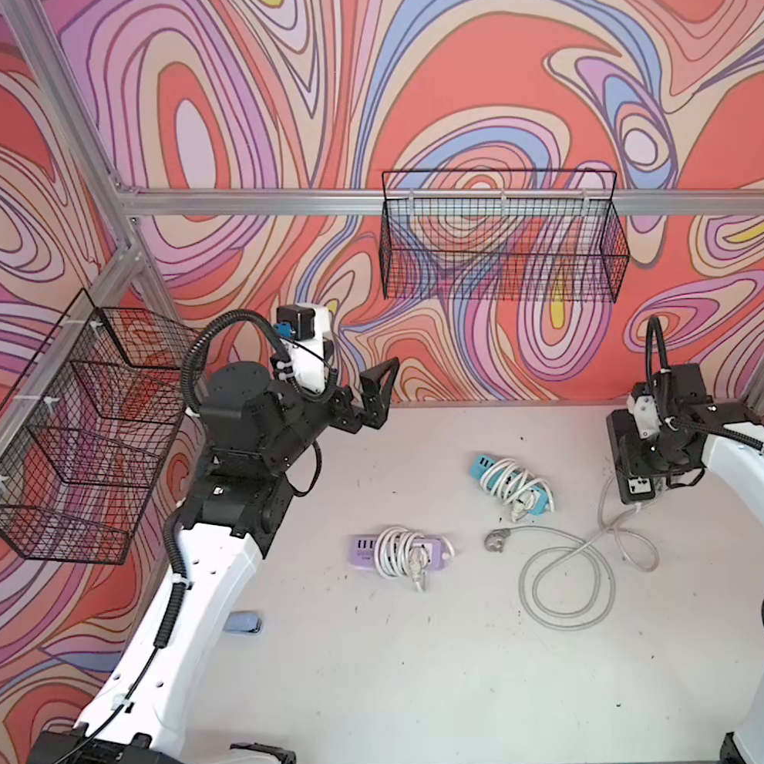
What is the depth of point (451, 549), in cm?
92.0
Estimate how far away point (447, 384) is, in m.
1.224
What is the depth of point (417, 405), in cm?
126.1
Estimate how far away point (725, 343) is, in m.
1.157
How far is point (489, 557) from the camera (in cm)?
98.8
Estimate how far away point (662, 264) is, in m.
1.023
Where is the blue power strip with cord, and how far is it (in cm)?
(526, 496), 99.7 cm
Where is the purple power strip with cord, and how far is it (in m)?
(399, 553), 0.920 m
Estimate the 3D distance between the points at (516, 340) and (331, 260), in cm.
39.1
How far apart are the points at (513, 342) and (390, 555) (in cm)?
51.0
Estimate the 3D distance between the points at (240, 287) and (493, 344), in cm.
49.5
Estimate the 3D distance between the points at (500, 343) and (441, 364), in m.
0.132
